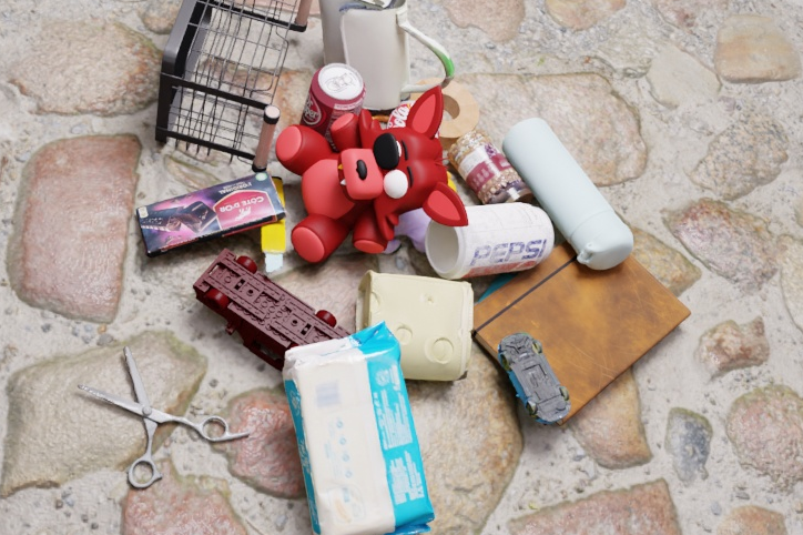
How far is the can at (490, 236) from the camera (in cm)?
114.9
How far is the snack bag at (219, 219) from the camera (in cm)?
110.3
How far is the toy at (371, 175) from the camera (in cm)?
110.5
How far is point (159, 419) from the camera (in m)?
0.993
